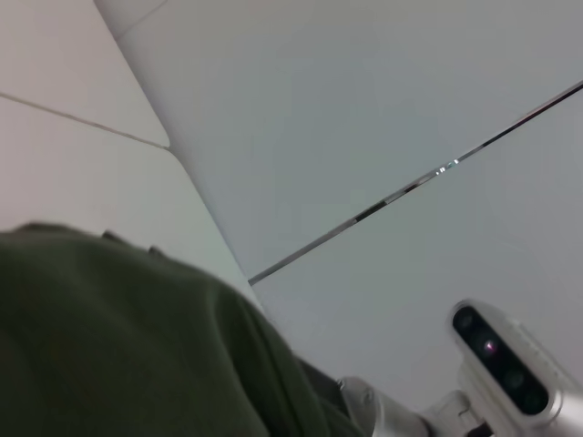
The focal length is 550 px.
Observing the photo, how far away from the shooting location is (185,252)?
1.891 ft

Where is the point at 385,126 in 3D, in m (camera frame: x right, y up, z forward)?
(0.121, 0.116, 0.667)

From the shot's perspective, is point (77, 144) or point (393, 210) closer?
point (77, 144)

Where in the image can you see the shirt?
[110,346]

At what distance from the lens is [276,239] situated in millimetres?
702

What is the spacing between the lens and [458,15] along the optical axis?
64.6cm

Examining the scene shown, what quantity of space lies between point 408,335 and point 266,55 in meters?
0.389

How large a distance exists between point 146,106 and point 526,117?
0.457 m

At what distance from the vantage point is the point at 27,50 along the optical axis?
1.672 ft

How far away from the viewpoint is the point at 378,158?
67.0cm

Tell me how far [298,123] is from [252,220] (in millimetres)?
136

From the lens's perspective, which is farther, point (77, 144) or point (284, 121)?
point (284, 121)

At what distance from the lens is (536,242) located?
625 mm

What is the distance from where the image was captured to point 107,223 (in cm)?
46.9

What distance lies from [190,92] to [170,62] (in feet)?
0.165

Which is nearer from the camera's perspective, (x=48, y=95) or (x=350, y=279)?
(x=48, y=95)

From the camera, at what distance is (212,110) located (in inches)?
28.56

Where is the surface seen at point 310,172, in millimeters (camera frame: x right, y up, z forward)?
(31, 62, 691)
